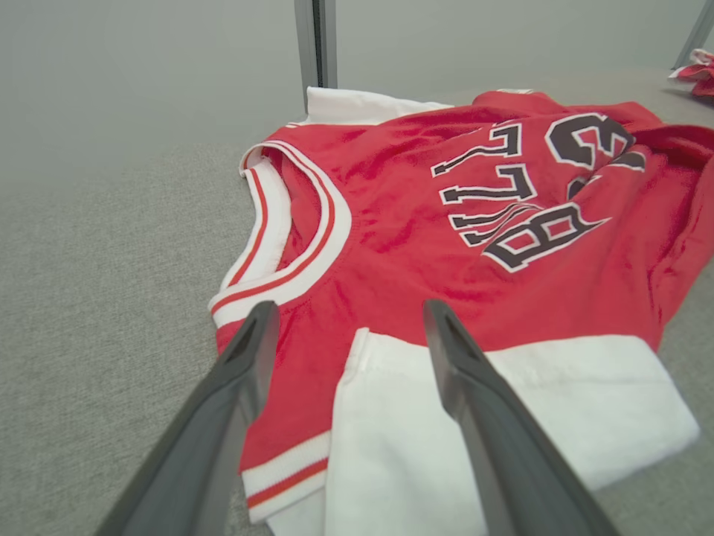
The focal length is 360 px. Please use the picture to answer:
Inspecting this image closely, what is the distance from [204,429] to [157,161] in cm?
30.9

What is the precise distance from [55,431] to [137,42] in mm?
592

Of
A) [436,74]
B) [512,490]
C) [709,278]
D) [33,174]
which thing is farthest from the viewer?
[436,74]

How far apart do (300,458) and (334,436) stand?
1.5 cm

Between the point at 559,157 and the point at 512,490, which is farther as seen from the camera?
the point at 559,157

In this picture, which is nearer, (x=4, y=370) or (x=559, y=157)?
(x=4, y=370)

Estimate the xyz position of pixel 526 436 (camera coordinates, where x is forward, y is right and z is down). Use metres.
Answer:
(0.064, 0.030, 0.030)

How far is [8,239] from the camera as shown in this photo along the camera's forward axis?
232 mm

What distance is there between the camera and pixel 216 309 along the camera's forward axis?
16.4 centimetres

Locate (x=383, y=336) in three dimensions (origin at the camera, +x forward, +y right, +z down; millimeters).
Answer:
(155, 11, 29)

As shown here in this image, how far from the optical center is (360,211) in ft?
0.725

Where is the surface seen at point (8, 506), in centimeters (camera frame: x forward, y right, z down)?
(11.9, -12.3, 8.4)

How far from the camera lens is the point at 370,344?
0.153 m

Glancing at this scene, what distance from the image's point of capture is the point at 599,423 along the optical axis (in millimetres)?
117

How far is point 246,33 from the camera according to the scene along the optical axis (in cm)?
58.2

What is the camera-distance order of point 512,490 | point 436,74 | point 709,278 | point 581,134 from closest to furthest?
point 512,490 < point 709,278 < point 581,134 < point 436,74

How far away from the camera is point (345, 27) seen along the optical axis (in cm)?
63.7

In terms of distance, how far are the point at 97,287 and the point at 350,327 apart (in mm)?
138

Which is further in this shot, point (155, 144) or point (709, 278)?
point (155, 144)

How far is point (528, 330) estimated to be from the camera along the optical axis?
0.502 ft

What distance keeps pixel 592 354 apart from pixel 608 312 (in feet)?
0.149

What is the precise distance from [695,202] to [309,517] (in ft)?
0.847

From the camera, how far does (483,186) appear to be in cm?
22.8
